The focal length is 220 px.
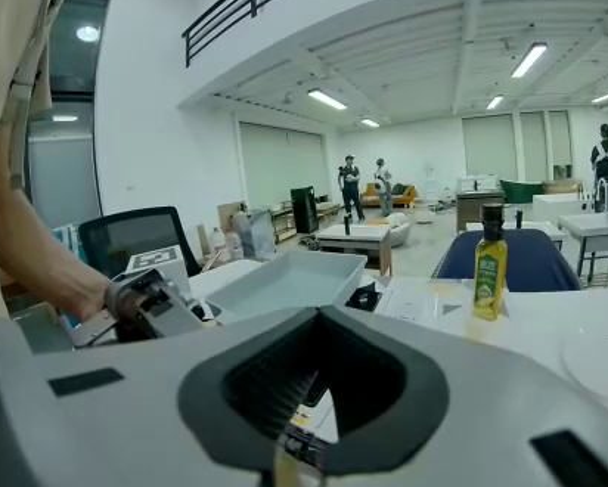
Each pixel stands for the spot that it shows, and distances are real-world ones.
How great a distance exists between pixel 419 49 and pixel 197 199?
12.713 ft

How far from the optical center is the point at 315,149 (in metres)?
5.73

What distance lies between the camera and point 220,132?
3.37 metres

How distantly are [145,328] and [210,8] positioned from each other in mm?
3883

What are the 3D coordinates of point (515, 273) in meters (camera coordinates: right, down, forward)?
(0.484, 0.093, 0.396)

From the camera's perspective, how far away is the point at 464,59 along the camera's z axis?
1.85 m

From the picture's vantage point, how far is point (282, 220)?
4731 millimetres

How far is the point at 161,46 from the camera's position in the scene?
2187 mm

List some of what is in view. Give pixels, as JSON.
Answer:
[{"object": "pan", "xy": [284, 284]}]

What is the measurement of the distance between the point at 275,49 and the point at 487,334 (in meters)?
2.62

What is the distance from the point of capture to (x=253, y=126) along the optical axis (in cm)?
408.0

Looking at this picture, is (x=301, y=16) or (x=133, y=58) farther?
(x=133, y=58)

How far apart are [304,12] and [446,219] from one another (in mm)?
4397

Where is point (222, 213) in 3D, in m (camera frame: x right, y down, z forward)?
(-1.356, -0.471, 3.566)

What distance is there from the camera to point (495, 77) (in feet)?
7.44

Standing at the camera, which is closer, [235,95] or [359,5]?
[359,5]

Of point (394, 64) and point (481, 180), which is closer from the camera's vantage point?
point (394, 64)

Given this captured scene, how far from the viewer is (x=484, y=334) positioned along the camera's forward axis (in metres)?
0.29
